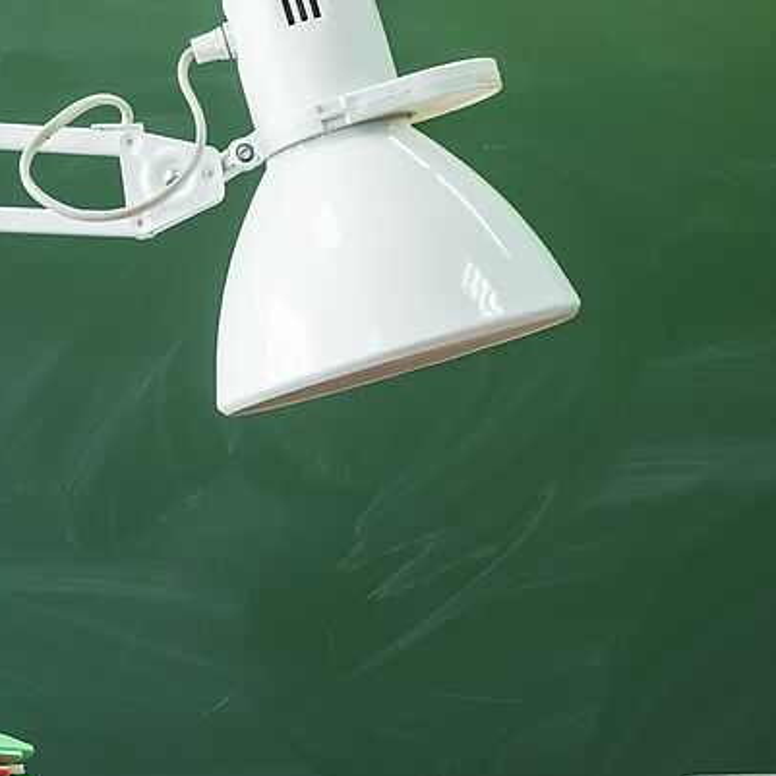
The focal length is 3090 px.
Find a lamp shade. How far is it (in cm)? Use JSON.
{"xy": [374, 271], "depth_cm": 139.6}
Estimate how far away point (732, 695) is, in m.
1.97
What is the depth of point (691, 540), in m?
1.96
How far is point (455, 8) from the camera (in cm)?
195.2
